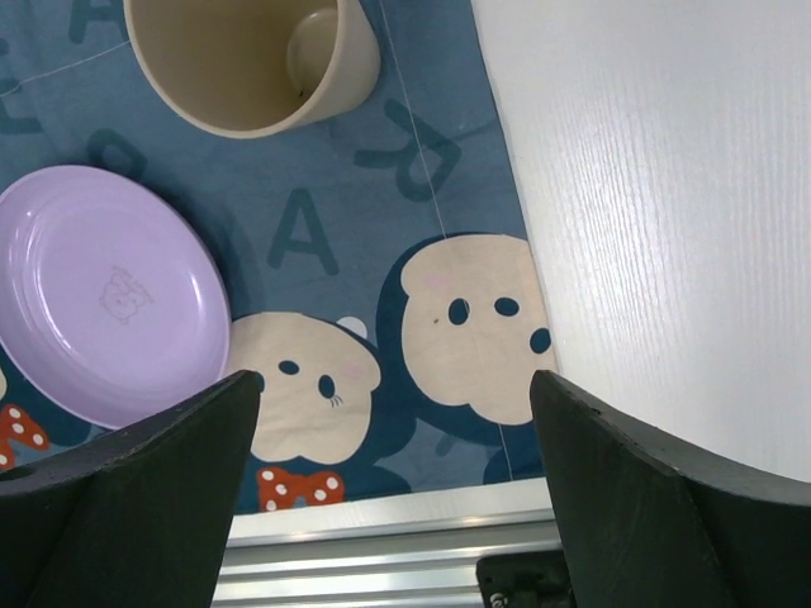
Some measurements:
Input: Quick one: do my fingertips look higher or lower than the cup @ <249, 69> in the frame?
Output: lower
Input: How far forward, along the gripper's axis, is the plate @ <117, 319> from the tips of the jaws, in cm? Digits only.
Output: 15.8
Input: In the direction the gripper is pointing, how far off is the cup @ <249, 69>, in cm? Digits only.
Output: 17.9
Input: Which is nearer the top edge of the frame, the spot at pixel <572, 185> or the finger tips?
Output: the spot at pixel <572, 185>
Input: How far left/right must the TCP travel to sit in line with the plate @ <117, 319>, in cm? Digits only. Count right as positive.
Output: -21.8
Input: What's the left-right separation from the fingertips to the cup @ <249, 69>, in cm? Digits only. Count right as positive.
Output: -7.7
